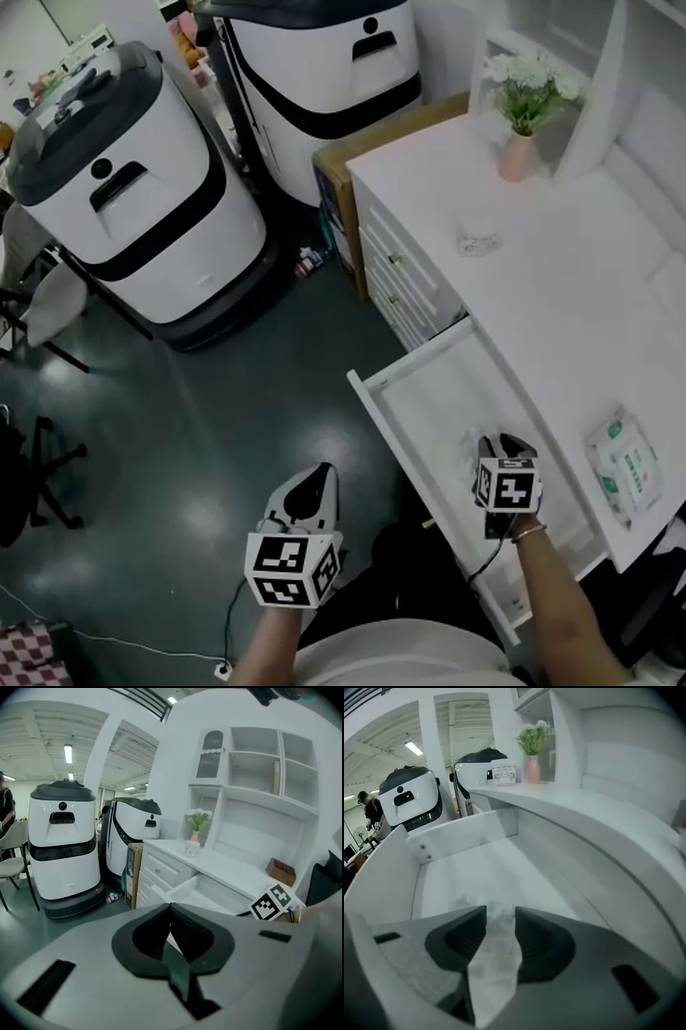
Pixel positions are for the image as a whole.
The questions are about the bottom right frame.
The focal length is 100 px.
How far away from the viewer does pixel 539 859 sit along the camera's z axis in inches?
8.53

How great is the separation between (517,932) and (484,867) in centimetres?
13.7

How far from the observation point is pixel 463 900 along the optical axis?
0.480ft

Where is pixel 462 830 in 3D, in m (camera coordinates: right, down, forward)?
(-0.118, -0.066, 0.206)

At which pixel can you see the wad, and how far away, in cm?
(491, 928), 11.7 cm

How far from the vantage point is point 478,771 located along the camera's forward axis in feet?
2.079

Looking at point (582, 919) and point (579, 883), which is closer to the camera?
point (582, 919)

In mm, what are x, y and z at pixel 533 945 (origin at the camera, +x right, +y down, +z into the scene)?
(19, 80, 78)

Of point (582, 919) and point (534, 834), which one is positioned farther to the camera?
point (534, 834)

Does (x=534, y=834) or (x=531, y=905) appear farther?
(x=534, y=834)

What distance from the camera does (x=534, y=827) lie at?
21.1 cm

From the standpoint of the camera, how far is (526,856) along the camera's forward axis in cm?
22.3

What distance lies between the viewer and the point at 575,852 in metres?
0.141

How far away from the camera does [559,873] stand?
188 millimetres

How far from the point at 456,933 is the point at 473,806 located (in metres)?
0.549

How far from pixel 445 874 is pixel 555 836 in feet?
0.744

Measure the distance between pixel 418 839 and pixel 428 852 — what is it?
42 mm

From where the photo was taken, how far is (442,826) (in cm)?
17.7
